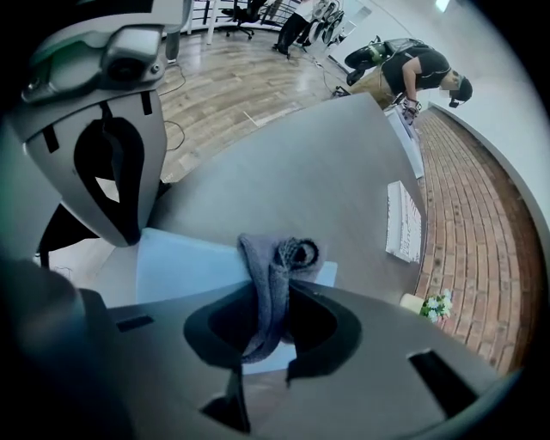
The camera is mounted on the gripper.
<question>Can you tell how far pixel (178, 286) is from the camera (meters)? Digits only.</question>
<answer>0.090</answer>
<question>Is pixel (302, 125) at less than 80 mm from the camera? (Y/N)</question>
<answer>N</answer>
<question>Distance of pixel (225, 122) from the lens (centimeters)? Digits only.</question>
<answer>87.5</answer>
